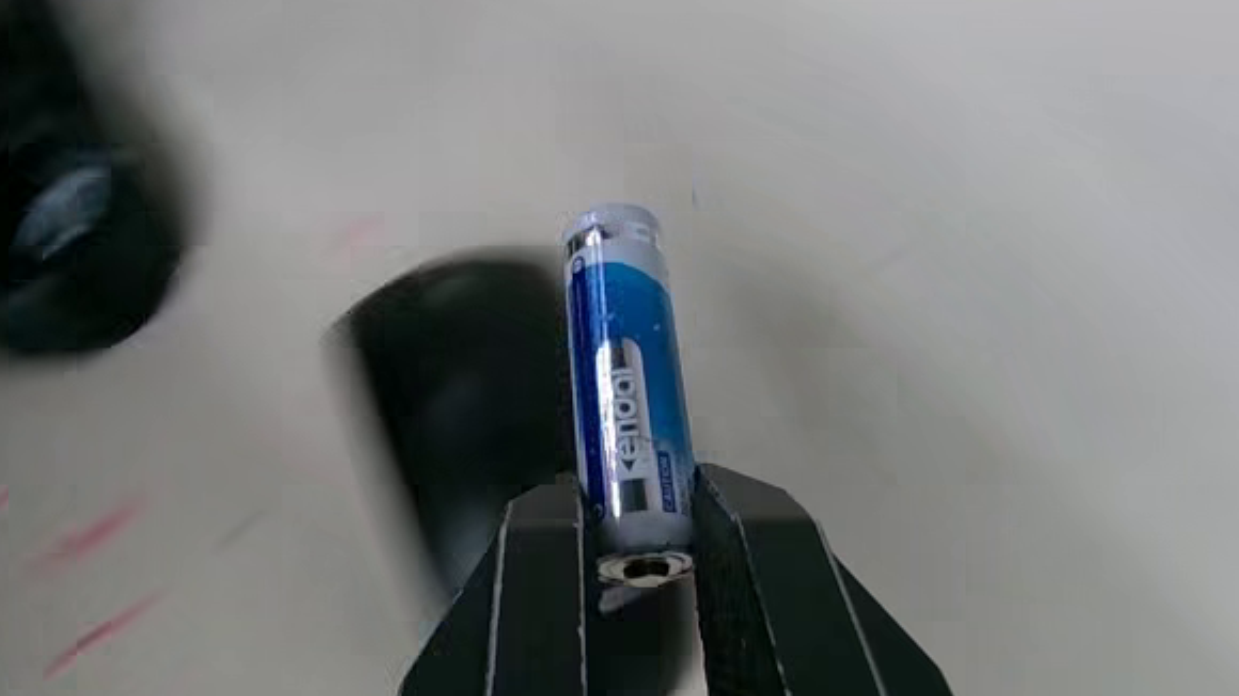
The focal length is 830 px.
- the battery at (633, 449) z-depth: 4 in
